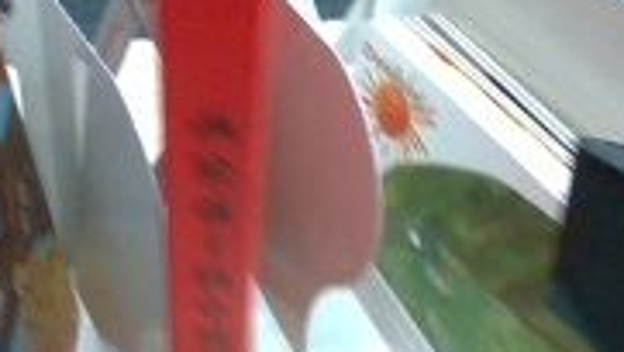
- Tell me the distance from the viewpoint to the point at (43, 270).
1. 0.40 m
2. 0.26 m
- 2
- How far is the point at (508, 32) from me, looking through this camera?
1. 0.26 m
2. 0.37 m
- 1
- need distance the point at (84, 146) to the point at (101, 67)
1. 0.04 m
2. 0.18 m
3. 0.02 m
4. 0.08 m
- 1
